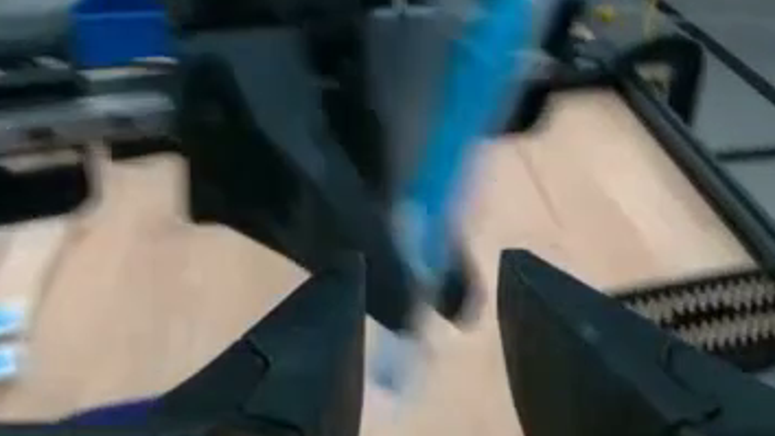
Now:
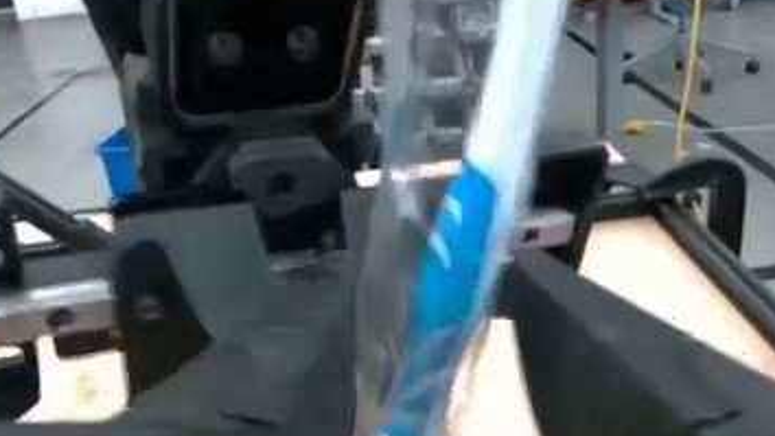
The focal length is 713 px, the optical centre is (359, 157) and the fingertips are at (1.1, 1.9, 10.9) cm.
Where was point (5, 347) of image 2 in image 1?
[66, 152]
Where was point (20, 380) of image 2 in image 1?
[74, 181]
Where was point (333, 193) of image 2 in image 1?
[351, 26]
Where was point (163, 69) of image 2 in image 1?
out of view
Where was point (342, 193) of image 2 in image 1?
[361, 25]
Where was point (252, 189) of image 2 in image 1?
[288, 18]
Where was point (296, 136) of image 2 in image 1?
out of view
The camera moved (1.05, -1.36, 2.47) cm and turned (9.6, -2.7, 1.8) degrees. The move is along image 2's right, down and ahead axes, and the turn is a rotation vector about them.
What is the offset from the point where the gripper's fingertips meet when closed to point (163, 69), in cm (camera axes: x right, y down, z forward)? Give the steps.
In image 1: out of view, so can't triangulate
Estimated depth ≈ 16.3 cm
Right of the camera = (x - centre x) · depth / focal length = (163 - 359) · 16.3 / 713 = -4.5 cm
Down from the camera = (y - centre y) · depth / focal length = (69 - 157) · 16.3 / 713 = -2.0 cm
Offset = (right, down, depth) - fingertips = (-4.5, -2.0, 16.3) - (1.1, 1.9, 10.9) = (-5.6, -3.9, 5.4) cm
Would closing now pinch that exact spot? no
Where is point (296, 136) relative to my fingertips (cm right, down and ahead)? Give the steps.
In image 1: out of view, so can't triangulate
Estimated depth ≈ 18.8 cm
Right of the camera = (x - centre x) · depth / focal length = (296 - 359) · 18.8 / 713 = -1.7 cm
Down from the camera = (y - centre y) · depth / focal length = (136 - 157) · 18.8 / 713 = -0.6 cm
Offset = (right, down, depth) - fingertips = (-1.7, -0.6, 18.8) - (1.1, 1.9, 10.9) = (-2.8, -2.5, 7.9) cm
Would closing now pinch that exact spot? no
